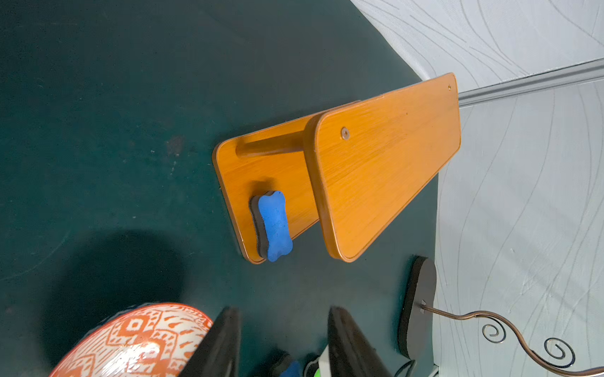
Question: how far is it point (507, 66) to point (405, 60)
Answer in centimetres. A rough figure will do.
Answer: They're about 23 centimetres apart.

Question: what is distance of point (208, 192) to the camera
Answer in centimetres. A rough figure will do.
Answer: Maybe 24 centimetres.

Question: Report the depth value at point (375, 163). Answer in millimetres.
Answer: 179 millimetres or so.

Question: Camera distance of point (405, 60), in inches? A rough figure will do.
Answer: 22 inches or so.

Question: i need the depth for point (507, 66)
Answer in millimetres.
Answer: Around 576 millimetres.

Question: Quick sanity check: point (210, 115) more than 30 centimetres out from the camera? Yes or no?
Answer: No.

